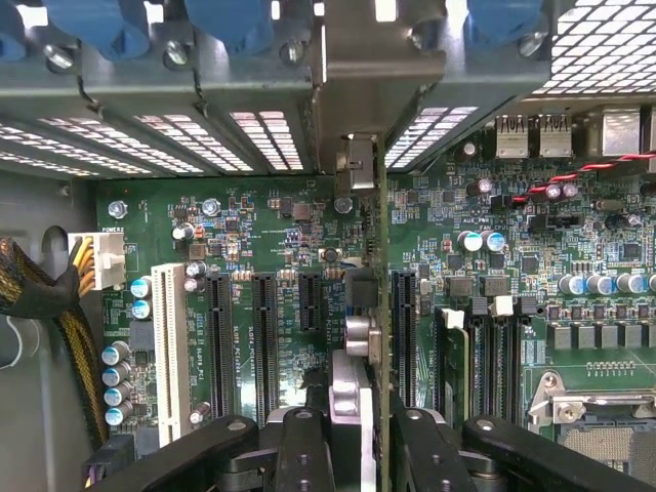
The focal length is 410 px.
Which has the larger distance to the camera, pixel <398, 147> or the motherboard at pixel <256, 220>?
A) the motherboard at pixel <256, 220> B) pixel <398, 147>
A

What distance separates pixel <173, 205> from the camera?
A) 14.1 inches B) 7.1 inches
B

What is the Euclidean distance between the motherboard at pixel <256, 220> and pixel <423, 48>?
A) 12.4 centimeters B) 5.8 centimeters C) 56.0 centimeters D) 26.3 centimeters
A

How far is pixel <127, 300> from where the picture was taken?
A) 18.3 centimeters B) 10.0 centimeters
A

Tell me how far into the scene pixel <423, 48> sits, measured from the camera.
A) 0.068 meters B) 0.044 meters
A

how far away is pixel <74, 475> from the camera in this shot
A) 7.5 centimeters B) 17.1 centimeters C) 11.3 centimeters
B

